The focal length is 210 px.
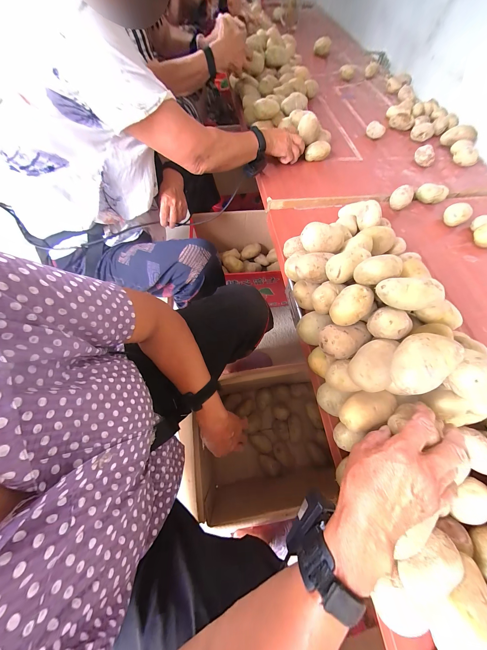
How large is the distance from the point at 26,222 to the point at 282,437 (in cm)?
85.4

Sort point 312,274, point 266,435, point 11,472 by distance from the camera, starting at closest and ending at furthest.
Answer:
point 11,472 → point 312,274 → point 266,435

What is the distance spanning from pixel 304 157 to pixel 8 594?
2.977 ft

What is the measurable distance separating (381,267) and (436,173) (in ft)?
2.27

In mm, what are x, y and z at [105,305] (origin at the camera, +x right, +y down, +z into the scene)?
(-162, -22, 247)

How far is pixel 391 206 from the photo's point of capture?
1.902 ft

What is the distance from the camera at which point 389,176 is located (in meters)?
0.67

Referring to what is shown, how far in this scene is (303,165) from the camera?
64.4 cm

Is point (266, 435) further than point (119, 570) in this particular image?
Yes

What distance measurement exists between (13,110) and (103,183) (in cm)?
14.3

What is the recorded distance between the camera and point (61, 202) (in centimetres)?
44.2

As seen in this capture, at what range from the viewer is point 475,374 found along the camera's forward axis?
24.0 cm

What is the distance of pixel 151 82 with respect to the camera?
1.176 ft

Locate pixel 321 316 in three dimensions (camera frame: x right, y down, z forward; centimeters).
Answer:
(14.0, -1.6, 37.7)

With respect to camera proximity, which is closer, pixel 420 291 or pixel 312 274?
pixel 420 291

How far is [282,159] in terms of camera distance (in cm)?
59.9

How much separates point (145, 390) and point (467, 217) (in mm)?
833

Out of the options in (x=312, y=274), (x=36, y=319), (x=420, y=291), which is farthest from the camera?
(x=312, y=274)

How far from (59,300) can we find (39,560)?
0.632 feet

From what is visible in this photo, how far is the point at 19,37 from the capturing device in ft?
0.93

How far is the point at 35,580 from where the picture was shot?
0.14 meters

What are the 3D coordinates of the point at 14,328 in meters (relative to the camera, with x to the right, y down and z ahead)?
(-0.175, 0.003, 0.161)

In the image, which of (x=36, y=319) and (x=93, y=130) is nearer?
(x=36, y=319)
